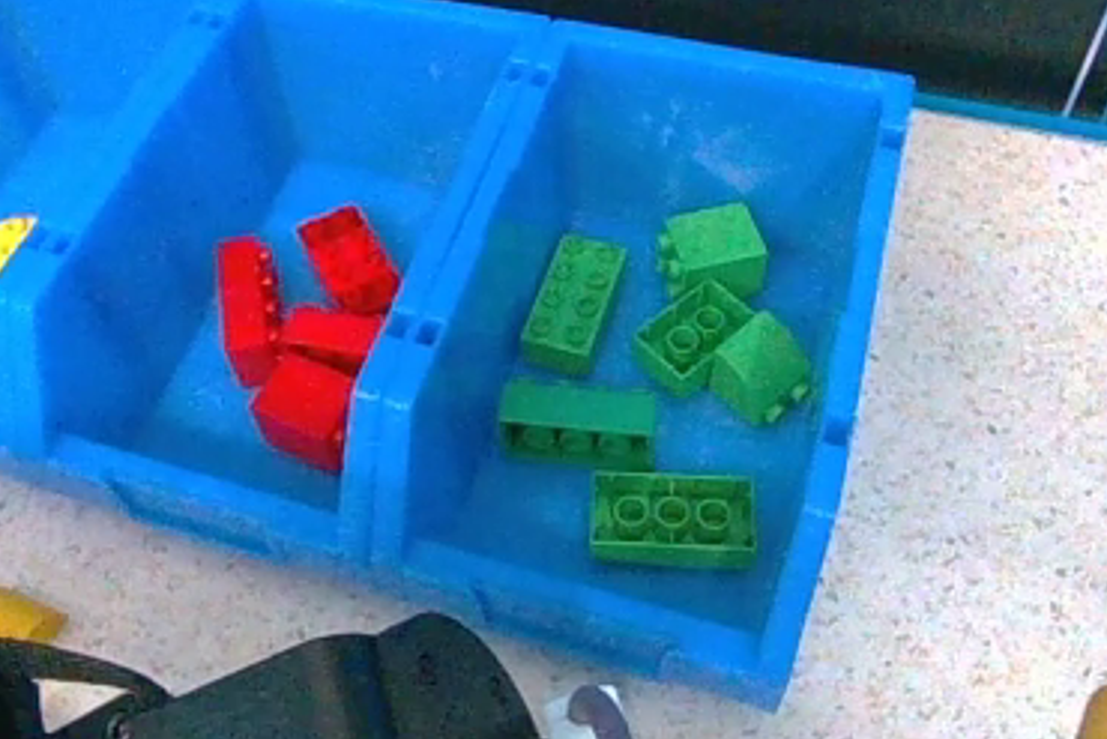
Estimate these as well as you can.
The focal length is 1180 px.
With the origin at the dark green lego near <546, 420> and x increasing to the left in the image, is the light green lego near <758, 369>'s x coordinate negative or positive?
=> negative
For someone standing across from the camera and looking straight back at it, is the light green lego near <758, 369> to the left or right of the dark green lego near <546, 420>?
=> left
